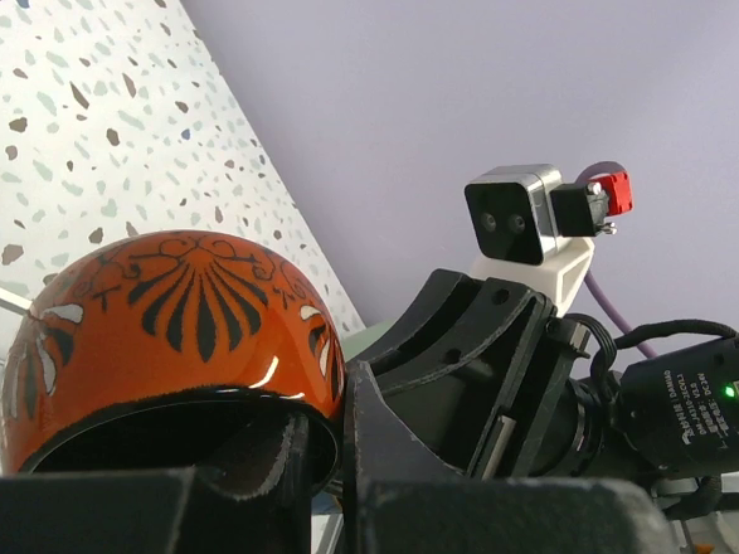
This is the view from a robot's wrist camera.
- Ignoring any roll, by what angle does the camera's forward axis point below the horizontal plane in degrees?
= 25
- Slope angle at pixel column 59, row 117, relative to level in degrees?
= 0
